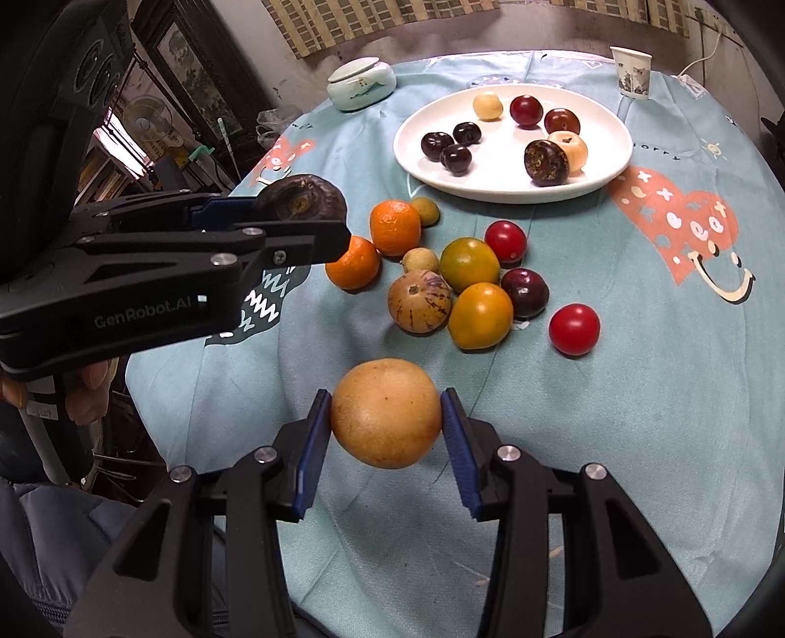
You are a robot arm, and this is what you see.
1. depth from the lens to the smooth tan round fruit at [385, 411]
~4.1 inches
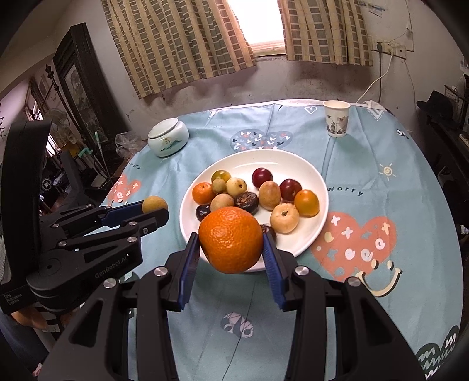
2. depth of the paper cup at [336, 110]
~13.1 inches
